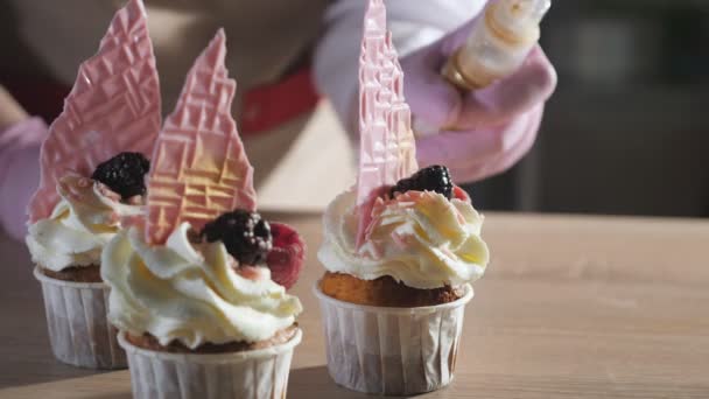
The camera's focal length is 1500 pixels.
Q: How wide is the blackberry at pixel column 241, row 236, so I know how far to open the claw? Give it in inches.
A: 1.0 inches
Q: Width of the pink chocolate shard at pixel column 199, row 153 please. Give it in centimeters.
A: 3.6 centimeters
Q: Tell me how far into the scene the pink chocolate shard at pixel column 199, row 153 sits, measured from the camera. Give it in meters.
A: 0.555 meters
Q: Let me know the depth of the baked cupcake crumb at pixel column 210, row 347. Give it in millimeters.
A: 554 millimeters
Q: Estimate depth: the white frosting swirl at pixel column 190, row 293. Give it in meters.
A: 0.548 meters
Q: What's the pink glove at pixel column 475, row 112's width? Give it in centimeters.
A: 8.5 centimeters
